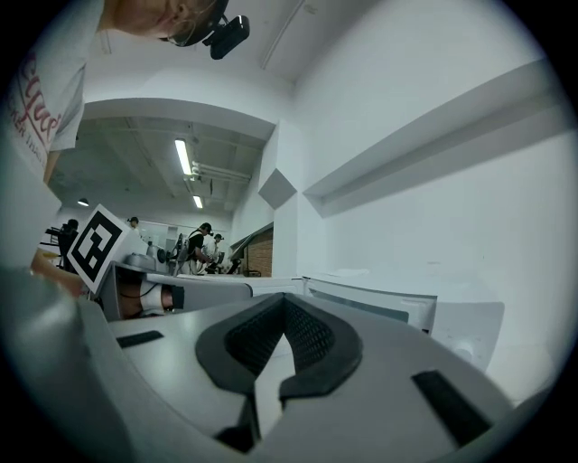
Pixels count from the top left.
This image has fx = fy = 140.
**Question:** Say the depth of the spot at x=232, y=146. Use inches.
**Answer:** 101.7 inches

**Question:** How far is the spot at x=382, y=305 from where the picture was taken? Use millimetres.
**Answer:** 202 millimetres

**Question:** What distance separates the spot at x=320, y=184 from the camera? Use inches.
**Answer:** 29.6 inches

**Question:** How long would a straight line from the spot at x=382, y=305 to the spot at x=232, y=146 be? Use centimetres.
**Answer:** 332.8 centimetres

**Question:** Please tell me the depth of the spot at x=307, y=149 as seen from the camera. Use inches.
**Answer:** 33.9 inches

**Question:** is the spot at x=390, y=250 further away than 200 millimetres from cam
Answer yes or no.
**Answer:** Yes

